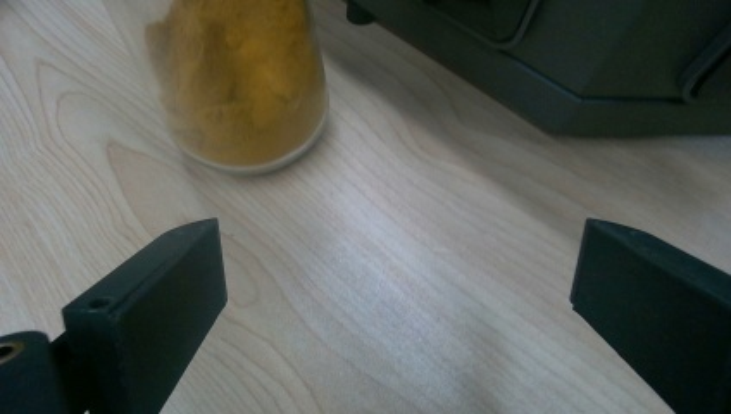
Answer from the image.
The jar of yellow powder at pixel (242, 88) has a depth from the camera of 11.2 centimeters.
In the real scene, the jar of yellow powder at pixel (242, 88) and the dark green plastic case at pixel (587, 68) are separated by 10.9 centimeters, point to point.
